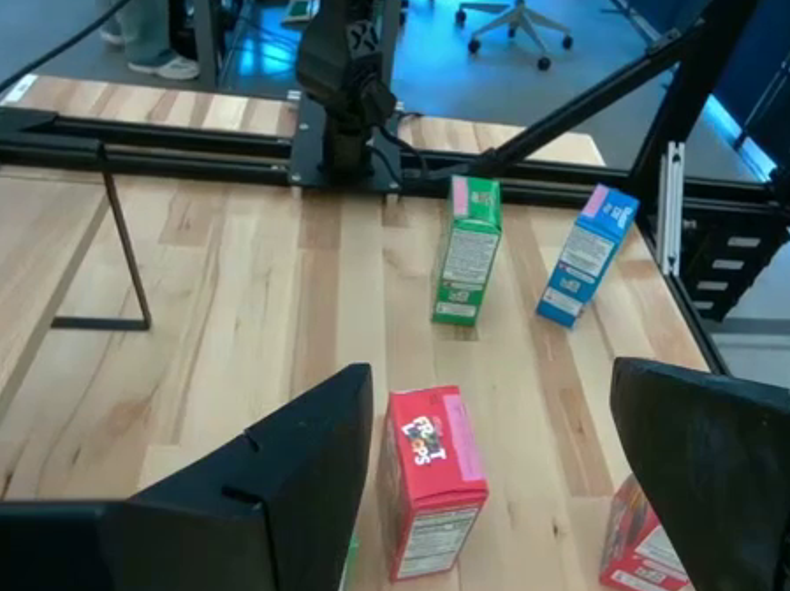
Operator: To open up space between the gripper and the red box seen at column 430, row 470, which way should the gripper move sideways?
Robot: right
Operator: The blue box seen at column 595, row 240 doesn't move. Which way, right or left, does the green box seen at column 474, row 231 need to travel in the image to reach it?
Robot: right
Operator: Quick one: in the image, is the red box seen at column 430, row 470 down or up from the green box seen at column 474, row 231?
Robot: down
Operator: With the blue box seen at column 595, row 240 as the fixed target, is the red box seen at column 430, row 470 moved down or up in the image?
Robot: up
Operator: From the camera's point of view, does the blue box seen at column 595, row 240 need to move closer or farther to get to the red box seen at column 430, row 470?
Robot: closer
Operator: To reach the green box seen at column 474, row 231, which is stationary, would the red box seen at column 430, row 470 move closer to the camera or farther from the camera?
Robot: farther
